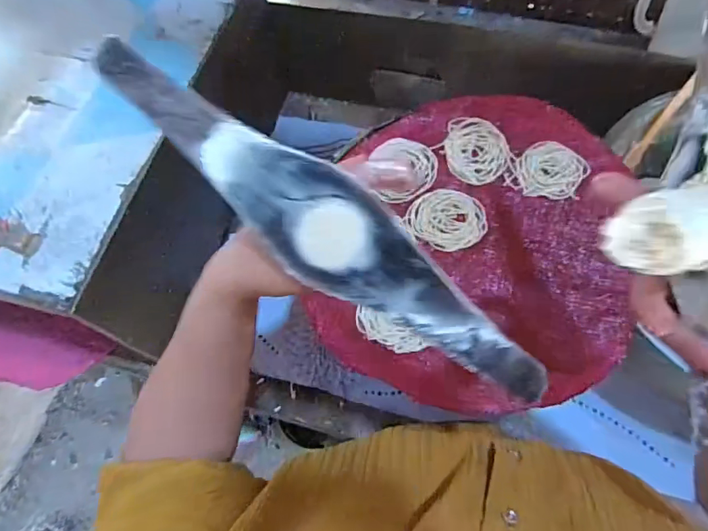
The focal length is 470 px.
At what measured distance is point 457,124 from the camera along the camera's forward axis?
552 millimetres

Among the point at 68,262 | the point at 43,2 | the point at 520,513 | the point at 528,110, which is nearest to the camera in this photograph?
the point at 520,513

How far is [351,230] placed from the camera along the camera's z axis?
263 mm

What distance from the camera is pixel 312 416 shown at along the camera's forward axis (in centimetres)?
63.5

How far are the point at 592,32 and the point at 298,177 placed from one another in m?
0.716

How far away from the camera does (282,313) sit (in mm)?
693

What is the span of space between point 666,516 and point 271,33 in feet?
2.453

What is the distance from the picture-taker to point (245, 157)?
252 millimetres

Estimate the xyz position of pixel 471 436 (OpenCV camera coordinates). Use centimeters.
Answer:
(9.6, 13.9, 38.7)

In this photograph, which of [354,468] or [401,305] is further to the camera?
[354,468]

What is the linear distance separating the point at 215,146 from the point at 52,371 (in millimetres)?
618

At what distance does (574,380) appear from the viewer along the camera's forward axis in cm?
41.0

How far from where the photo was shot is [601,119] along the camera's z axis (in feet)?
2.429

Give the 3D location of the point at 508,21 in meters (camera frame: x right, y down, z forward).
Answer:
(0.250, -0.396, 0.768)

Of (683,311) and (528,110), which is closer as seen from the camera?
(683,311)

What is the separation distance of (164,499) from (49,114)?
1.607ft

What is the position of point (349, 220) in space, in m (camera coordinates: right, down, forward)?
(-0.003, -0.025, 0.262)

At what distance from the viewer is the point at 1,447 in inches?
51.04

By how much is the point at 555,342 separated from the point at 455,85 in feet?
1.791

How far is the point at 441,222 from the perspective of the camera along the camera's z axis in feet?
1.648

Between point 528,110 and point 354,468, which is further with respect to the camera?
point 528,110

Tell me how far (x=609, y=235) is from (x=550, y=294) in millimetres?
292

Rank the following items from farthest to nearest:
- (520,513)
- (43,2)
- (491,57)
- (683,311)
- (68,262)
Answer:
(491,57) > (43,2) > (68,262) > (520,513) > (683,311)
